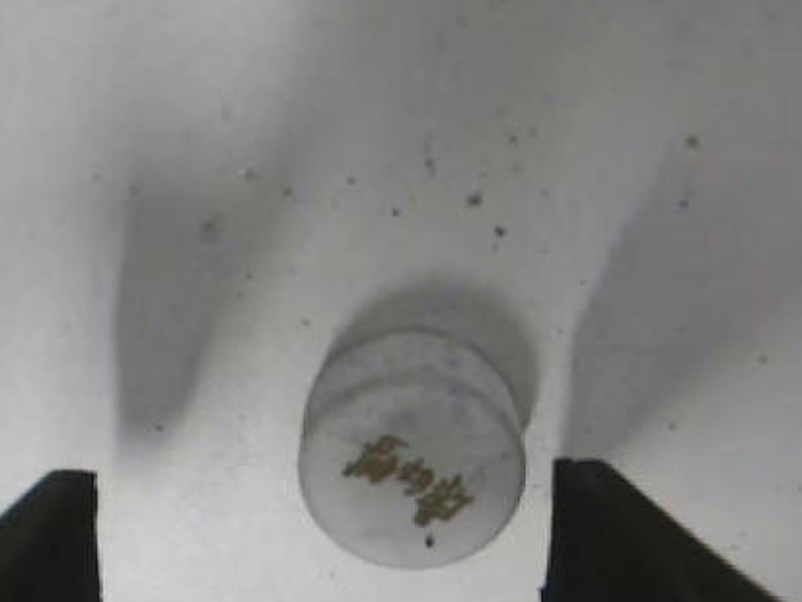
The off-center distance of the cap from the gripper centerline is 10mm to the right.
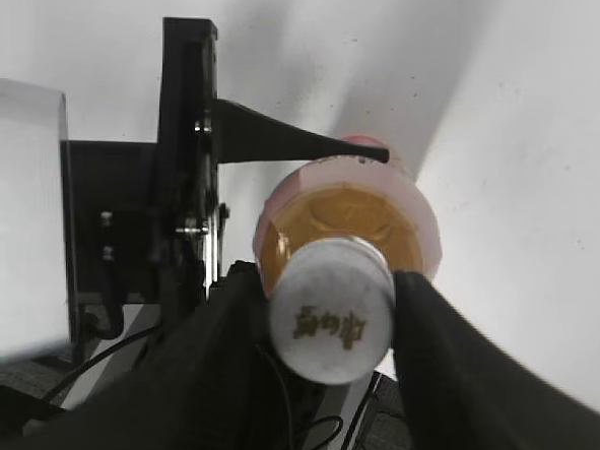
The off-center distance of the small round pale cap near x=333, y=308 from the gripper centerline is 2mm to the right.
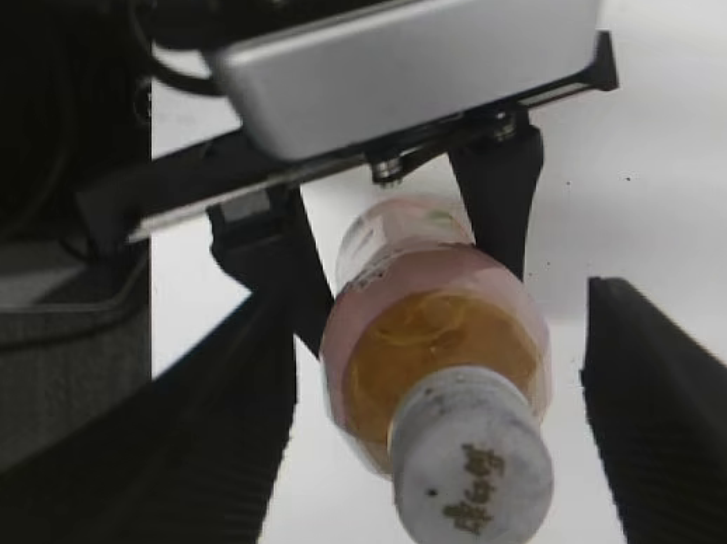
The off-center distance of the cap near x=469, y=467 from the gripper centerline is 4mm to the right.
